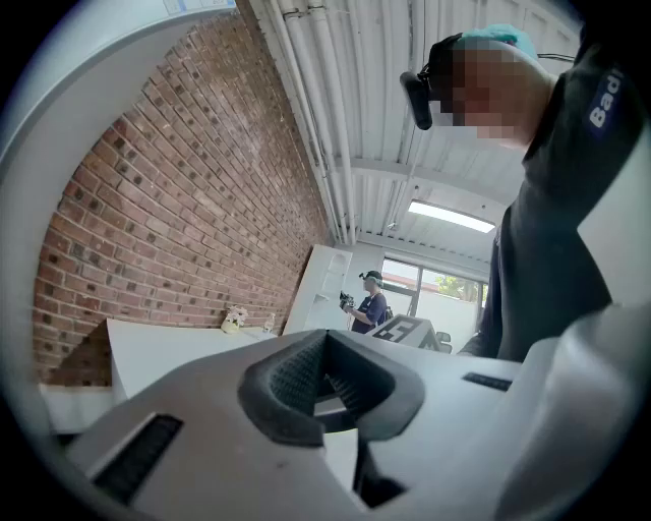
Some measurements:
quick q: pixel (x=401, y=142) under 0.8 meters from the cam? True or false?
False
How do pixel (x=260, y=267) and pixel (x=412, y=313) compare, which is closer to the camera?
Pixel (x=260, y=267)
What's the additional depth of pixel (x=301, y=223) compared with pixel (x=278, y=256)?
~0.33 meters
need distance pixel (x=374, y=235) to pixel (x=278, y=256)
~2.78 meters
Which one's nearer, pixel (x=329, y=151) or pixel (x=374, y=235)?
Pixel (x=329, y=151)
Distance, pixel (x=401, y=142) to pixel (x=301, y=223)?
~1.57 meters
